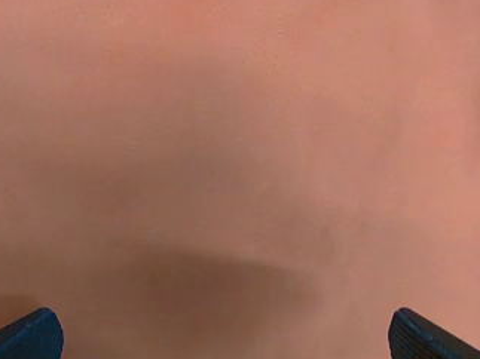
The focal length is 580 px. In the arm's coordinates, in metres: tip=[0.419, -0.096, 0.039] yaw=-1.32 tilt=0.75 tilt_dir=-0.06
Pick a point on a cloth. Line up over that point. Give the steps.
Cloth: pixel (223, 123)
Where the gripper would land: (203, 300)
Gap right in the image: about 0.007 m
Gap up in the image: about 0.051 m
Image right, in the arm's axes = (cos(yaw), sin(yaw)) = (cos(-1.32), sin(-1.32)) = (0.248, -0.969)
Image up, in the arm's axes = (-sin(yaw), cos(yaw)) = (0.969, 0.248)
Move = gap right * image right + gap up * image up = 0.007 * (0.248, -0.969) + 0.051 * (0.969, 0.248) = (0.051, 0.006) m
New position = tip + move = (0.419, -0.096) + (0.051, 0.006) = (0.470, -0.090) m
Distance to move = sqrt(0.051^2 + 0.006^2) = 0.051 m
Lined up before moving (within 0.02 m)? 0.051 >= 0.02, so no
